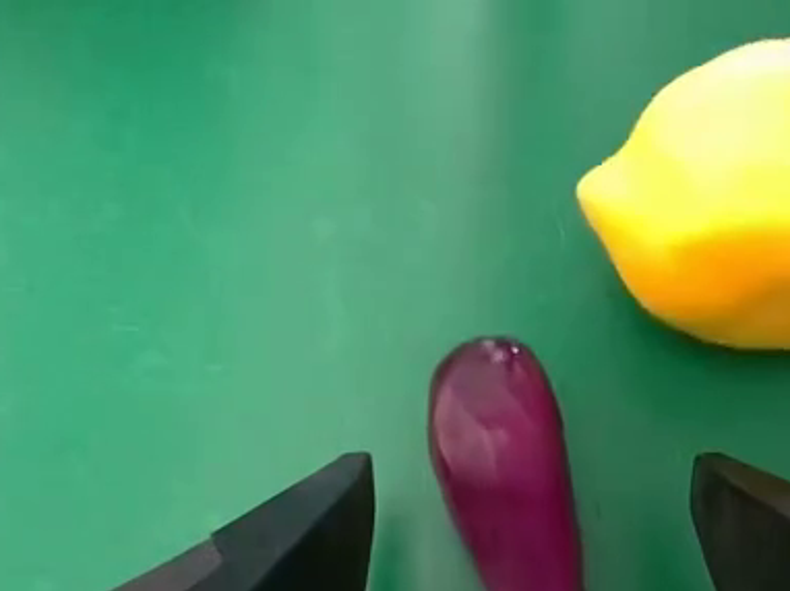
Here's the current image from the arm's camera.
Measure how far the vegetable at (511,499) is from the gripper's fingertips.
0.004 m
